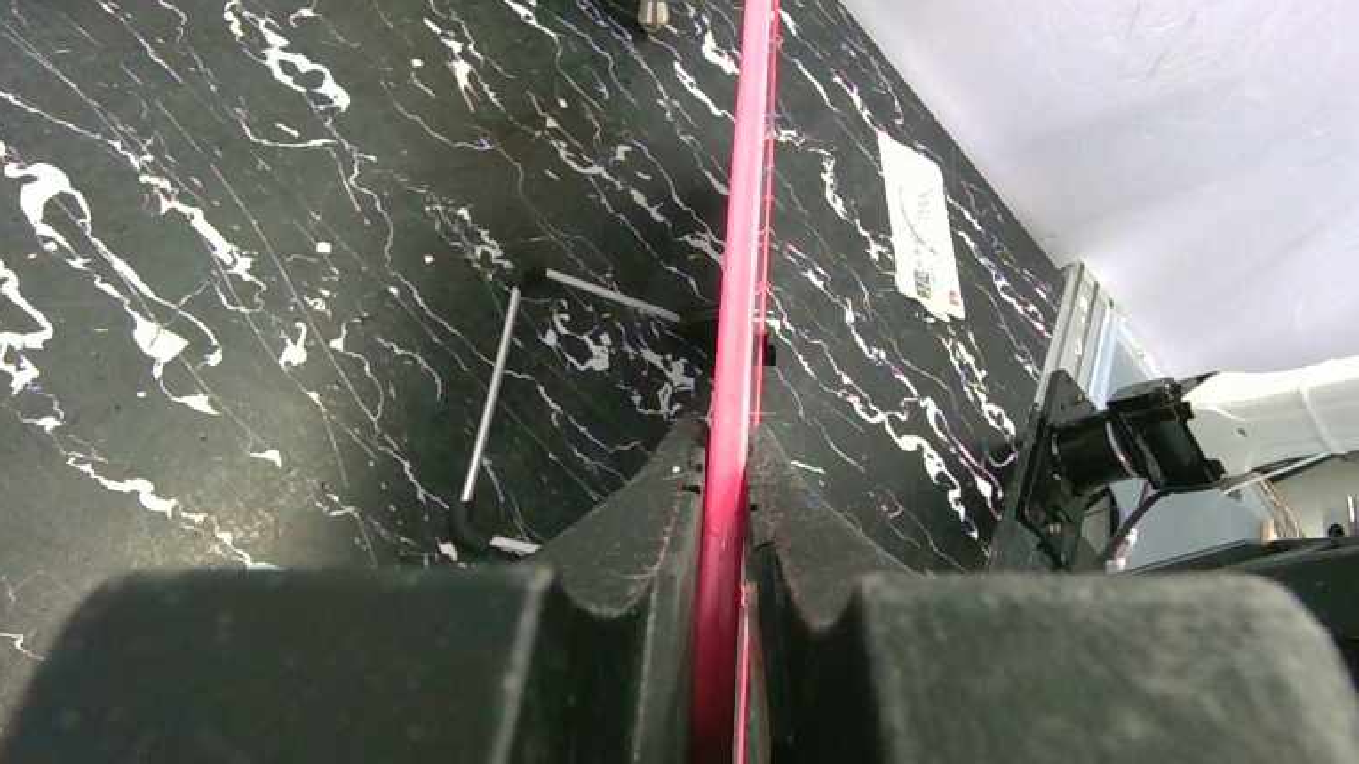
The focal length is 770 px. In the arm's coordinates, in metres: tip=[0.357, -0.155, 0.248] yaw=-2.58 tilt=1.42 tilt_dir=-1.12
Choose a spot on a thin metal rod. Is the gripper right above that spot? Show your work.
Thin metal rod: pixel (500, 365)
Where the gripper would land: (374, 608)
Gap right in the picture ≈ 0.033 m
Gap up in the picture ≈ 0.122 m
Picture right, in the arm's axes = (cos(yaw), sin(yaw)) = (cos(-2.58), sin(-2.58)) = (-0.846, -0.533)
Picture up, in the arm's axes = (-sin(yaw), cos(yaw)) = (0.533, -0.846)
Move = gap right × picture right + gap up × picture up = 0.033 × (-0.846, -0.533) + 0.122 × (0.533, -0.846) = (0.037, -0.121) m
Goal = tip + move = (0.357, -0.155) + (0.037, -0.121) = (0.394, -0.276) m
Distance to move = √(0.037² + (-0.121)²) = 0.127 m
Lined up (within 0.02 m)? 0.127 ≥ 0.02, so no
